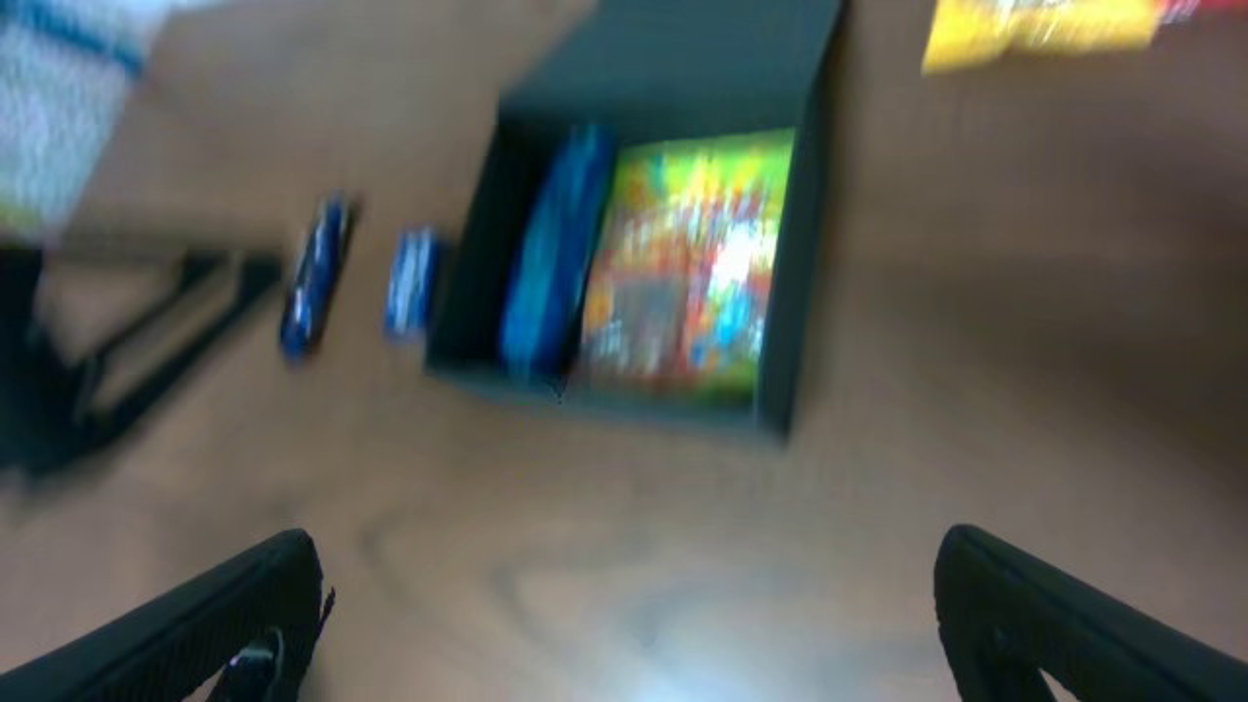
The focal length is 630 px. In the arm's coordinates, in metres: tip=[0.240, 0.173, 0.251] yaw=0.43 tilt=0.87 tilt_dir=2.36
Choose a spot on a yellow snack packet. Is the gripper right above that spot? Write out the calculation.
Yellow snack packet: pixel (981, 28)
Where the gripper would land: (820, 589)
Error right in the image: about 0.126 m
Error up in the image: about 0.305 m
Image right, in the arm's axes = (cos(yaw), sin(yaw)) = (cos(0.43), sin(0.43)) = (0.909, 0.417)
Image up, in the arm's axes = (-sin(yaw), cos(yaw)) = (-0.417, 0.909)
Move = error right * image right + error up * image up = 0.126 * (0.909, 0.417) + 0.305 * (-0.417, 0.909) = (-0.013, 0.330) m
Target = tip + move = (0.240, 0.173) + (-0.013, 0.330) = (0.227, 0.503) m
Distance to move = sqrt((-0.013)^2 + 0.330^2) = 0.330 m
Lined up (within 0.02 m)? 0.330 >= 0.02, so no
